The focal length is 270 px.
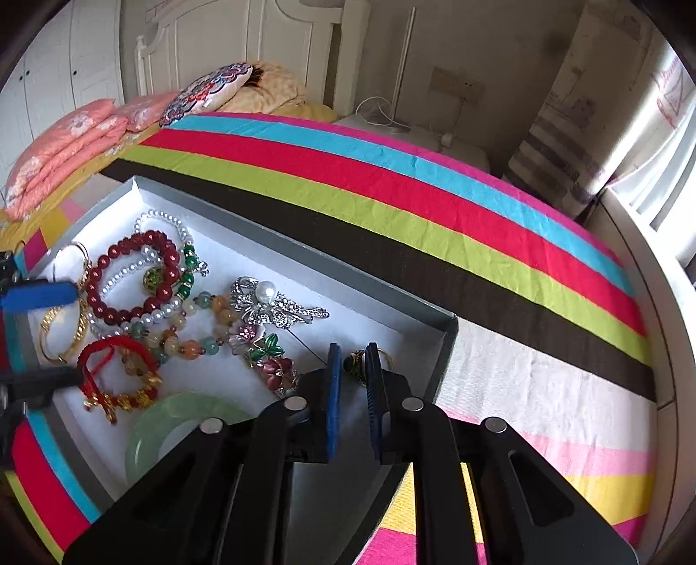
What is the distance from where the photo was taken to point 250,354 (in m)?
0.121

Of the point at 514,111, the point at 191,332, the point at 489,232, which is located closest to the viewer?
the point at 191,332

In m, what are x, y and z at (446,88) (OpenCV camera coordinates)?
(0.330, -0.689, 0.690)

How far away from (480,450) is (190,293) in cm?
16.6

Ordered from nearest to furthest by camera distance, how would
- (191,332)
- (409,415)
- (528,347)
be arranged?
(409,415) < (191,332) < (528,347)

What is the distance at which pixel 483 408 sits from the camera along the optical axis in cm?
12.7

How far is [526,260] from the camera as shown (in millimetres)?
211

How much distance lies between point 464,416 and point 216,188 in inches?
10.55

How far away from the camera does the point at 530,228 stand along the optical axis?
248 millimetres

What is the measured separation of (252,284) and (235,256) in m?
0.035

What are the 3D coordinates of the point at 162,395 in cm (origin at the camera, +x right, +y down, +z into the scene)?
(-9.6, 5.5, 10.5)

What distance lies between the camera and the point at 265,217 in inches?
7.88

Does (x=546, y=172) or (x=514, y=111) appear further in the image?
(x=514, y=111)

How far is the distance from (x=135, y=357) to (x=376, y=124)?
0.896 meters

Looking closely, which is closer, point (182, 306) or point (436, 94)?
point (182, 306)

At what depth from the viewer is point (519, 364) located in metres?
0.145

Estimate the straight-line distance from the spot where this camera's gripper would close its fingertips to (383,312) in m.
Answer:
0.031

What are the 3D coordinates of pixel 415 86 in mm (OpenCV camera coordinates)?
(229, -708, 727)

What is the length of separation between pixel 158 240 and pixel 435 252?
203 millimetres

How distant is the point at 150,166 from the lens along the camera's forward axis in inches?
9.90

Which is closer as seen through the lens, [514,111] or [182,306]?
[182,306]

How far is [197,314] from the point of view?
135 mm

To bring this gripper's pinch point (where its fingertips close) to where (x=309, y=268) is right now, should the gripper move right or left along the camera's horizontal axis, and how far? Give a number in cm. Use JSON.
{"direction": "left", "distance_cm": 2.3}

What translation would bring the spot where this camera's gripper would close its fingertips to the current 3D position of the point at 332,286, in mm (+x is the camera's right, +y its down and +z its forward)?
(-11, -38, 18)

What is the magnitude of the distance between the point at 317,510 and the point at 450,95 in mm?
1046

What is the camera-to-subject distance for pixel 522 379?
0.139 meters

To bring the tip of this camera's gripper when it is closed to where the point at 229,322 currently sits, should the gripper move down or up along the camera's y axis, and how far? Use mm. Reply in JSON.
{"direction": "up", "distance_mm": 19}
